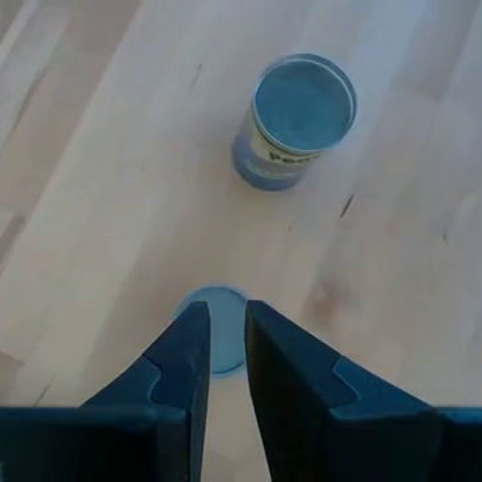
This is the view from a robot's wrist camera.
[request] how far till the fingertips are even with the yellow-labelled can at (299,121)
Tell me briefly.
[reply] Something like 19.3 centimetres.
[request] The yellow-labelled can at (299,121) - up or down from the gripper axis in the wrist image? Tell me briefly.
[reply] In the picture, up.
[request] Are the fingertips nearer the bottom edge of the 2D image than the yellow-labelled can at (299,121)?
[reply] Yes.
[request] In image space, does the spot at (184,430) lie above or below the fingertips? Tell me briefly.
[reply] In the picture, the spot at (184,430) is below the fingertips.
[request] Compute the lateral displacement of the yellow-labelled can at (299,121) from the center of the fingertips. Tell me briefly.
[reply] 6.4 centimetres right, approximately.
